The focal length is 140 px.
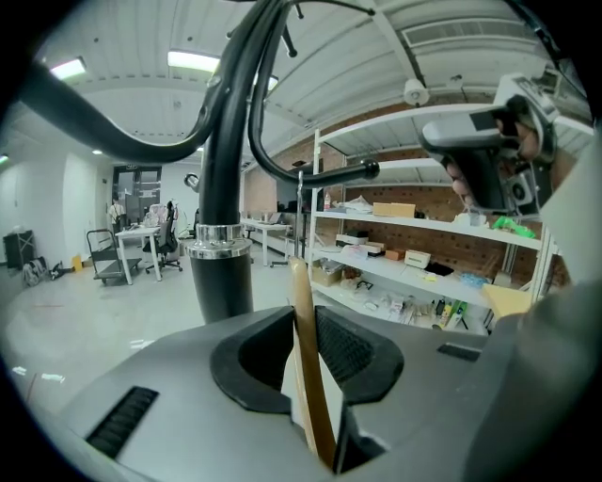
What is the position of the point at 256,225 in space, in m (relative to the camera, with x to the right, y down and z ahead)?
(-0.943, -0.268, 2.734)

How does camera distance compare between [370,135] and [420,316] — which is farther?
[370,135]

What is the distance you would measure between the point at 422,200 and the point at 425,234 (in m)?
0.374

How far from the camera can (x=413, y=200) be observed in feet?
4.261

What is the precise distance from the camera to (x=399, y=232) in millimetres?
1452

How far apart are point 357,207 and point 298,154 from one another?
202.3 centimetres

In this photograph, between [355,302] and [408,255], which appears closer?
[408,255]

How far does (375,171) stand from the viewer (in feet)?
0.392

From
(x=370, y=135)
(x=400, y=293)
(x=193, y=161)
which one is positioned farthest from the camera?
(x=193, y=161)

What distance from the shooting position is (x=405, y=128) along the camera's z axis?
0.910 m

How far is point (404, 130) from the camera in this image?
0.942m

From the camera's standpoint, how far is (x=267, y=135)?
2.939 meters

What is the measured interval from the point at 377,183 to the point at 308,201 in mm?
930

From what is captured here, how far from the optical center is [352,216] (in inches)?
47.00

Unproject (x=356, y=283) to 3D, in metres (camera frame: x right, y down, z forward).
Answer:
(0.647, 0.547, 1.614)

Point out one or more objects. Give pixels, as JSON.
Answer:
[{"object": "thin edge-on strip", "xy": [304, 320]}]

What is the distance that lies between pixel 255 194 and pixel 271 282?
325.4 cm

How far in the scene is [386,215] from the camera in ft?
3.201
